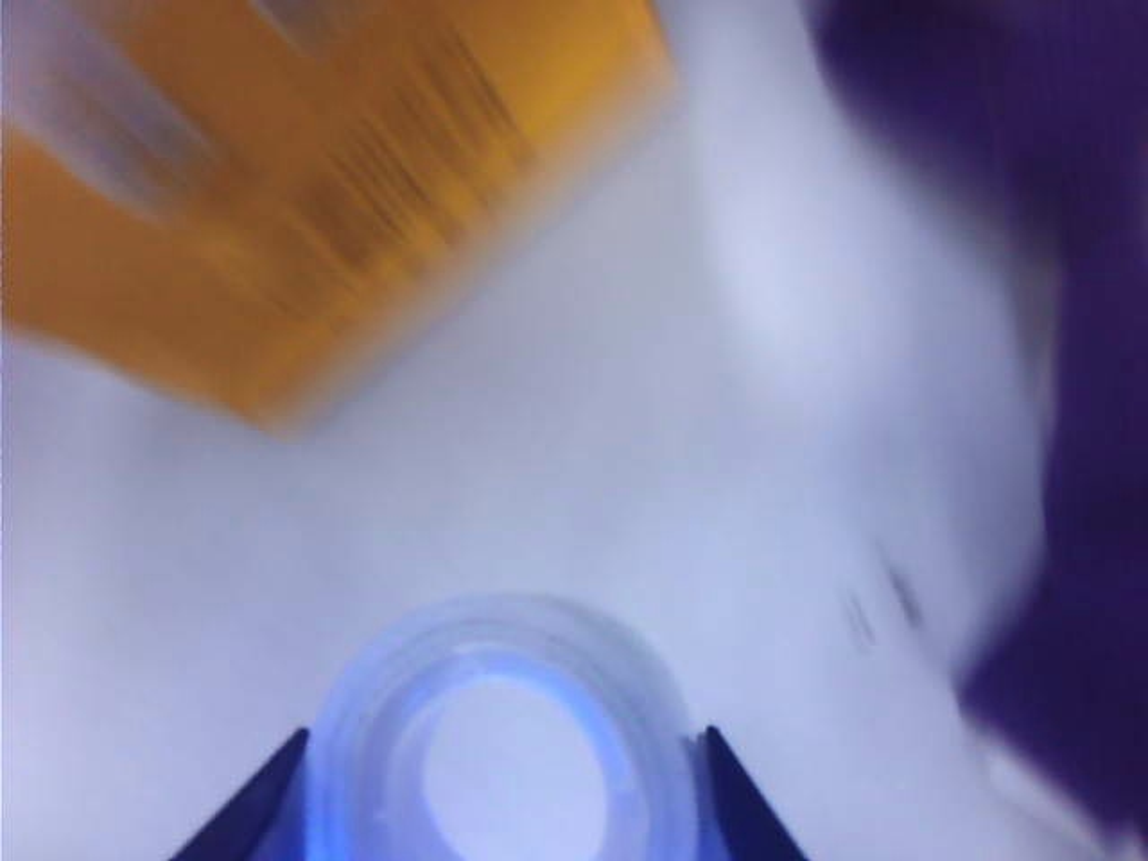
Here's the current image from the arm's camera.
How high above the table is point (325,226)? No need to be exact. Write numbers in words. Four centimetres.
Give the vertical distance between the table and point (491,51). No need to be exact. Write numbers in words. Four centimetres.
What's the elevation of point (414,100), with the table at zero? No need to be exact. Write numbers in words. Four centimetres.
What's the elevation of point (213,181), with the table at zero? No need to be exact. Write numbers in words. Seven centimetres.
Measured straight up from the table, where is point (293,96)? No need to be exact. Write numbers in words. Seven centimetres.
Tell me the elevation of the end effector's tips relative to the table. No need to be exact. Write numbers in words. Nine centimetres.
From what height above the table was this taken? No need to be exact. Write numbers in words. Nineteen centimetres.
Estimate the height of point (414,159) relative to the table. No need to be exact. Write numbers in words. Three centimetres.
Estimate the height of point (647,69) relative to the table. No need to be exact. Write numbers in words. Zero centimetres.
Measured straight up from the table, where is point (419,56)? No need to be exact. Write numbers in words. Five centimetres.
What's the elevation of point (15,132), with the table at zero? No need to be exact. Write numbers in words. Ten centimetres.
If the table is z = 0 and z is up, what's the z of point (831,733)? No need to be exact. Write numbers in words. Zero centimetres.
